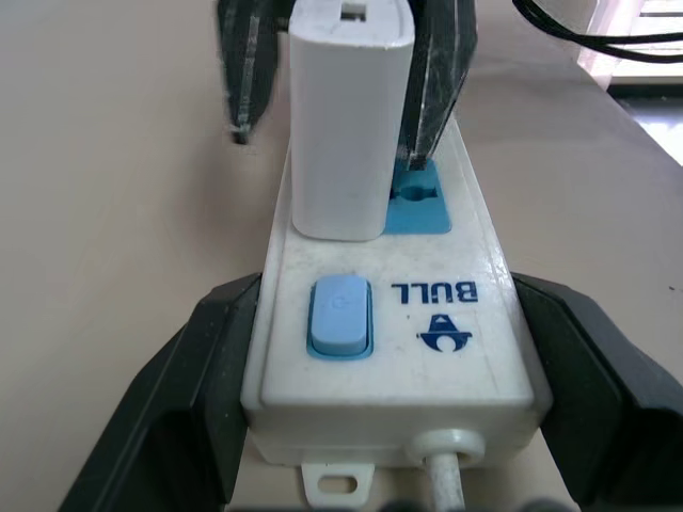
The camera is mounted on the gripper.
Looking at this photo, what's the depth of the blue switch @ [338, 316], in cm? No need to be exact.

8

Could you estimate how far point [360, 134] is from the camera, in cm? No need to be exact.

8

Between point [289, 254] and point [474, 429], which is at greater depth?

point [289, 254]

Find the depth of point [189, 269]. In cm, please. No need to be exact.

13

